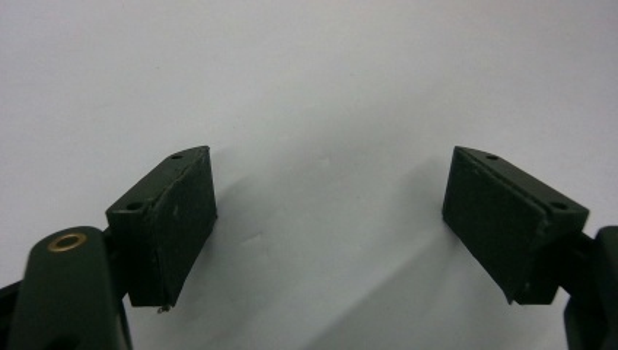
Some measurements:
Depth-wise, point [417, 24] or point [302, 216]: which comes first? point [302, 216]
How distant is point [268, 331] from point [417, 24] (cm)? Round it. 15cm
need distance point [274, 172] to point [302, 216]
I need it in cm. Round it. 2cm
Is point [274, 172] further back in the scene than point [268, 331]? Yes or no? yes
